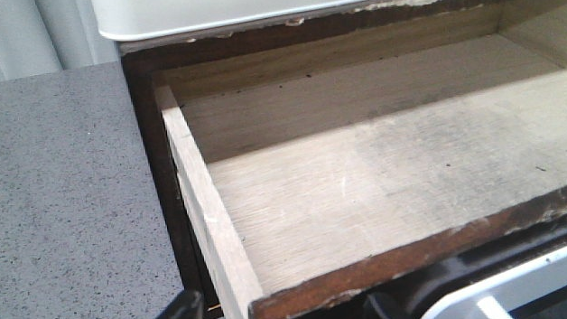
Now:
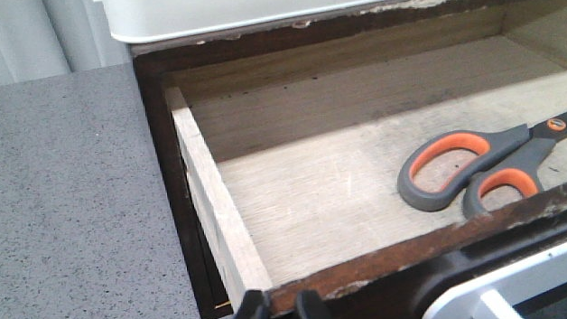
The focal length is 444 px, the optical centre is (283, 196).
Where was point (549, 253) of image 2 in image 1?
[547, 258]
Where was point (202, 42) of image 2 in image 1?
[193, 39]
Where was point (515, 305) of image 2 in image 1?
[510, 311]
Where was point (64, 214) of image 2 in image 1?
[55, 214]
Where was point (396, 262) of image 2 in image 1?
[390, 270]
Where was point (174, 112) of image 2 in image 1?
[164, 112]
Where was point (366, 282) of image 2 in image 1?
[359, 291]
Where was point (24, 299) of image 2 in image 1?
[14, 301]
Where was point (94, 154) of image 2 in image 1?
[86, 153]
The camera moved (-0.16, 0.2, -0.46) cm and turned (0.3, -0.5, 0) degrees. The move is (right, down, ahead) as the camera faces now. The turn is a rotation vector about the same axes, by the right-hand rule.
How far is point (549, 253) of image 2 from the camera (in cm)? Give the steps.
Match in image 1: (547, 258)
Lens distortion: small
Without the rotation = (547, 258) rotated by (-0.3, 0.5, 0) degrees = (552, 261)
Parallax in y = 261 - 253 = 8 px, too small to triangulate
Estimated depth ~ 15.4 cm
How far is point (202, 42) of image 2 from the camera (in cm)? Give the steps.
Match in image 1: (193, 39)
Lens distortion: small
Without the rotation = (193, 39) rotated by (-0.3, 0.5, 0) degrees = (197, 42)
Parallax in x = 197 - 202 = -5 px, too small to triangulate
Estimated depth ~ 20.9 cm
